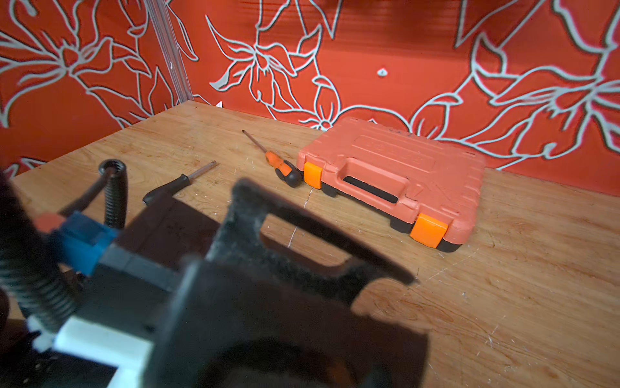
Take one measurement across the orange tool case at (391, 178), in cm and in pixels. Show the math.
Real size ≈ 26.3 cm
Opposite edges: (303, 148), (476, 208)
Size in pixels = √((476 - 303)² + (208 - 148)²) = 183 px
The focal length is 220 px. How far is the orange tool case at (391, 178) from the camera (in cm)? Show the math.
Depth = focal length × real size / size in pixels = 220 × 26.3 / 183 = 31.6 cm
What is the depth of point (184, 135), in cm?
54.9
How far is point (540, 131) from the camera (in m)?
0.40
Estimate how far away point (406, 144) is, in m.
0.39
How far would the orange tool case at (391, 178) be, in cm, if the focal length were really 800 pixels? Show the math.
Depth = focal length × real size / size in pixels = 800 × 26.3 / 183 = 115.0 cm
